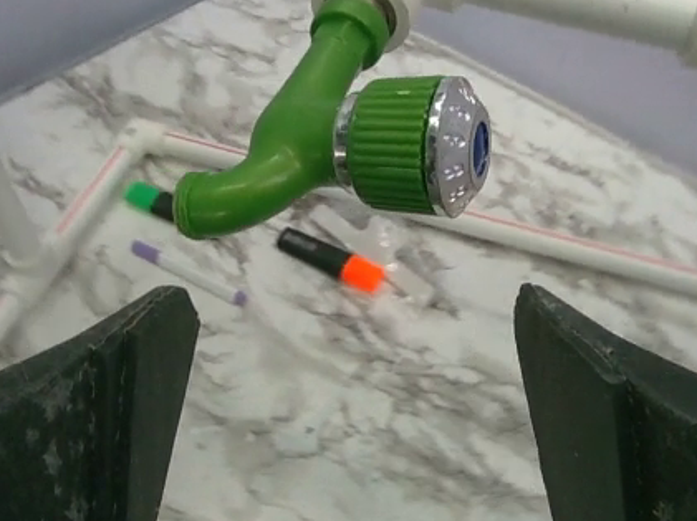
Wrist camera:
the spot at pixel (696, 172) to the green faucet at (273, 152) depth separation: 538 mm.
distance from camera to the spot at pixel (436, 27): 840 mm.
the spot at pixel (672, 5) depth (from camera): 218 mm.
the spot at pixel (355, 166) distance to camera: 167 mm.
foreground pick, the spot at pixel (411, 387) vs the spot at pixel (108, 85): The spot at pixel (411, 387).
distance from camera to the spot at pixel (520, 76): 802 mm.
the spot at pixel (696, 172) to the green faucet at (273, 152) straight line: 686 mm.
